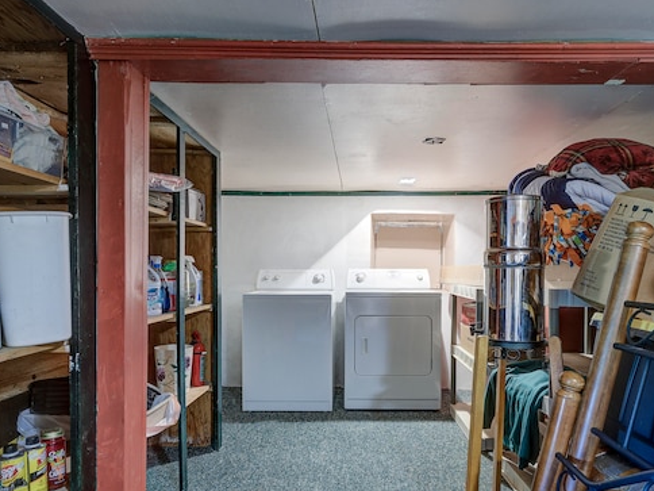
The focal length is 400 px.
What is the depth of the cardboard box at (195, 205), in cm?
227.7
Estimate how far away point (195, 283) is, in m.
2.352
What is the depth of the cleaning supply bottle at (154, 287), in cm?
191.4
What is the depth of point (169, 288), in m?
2.027
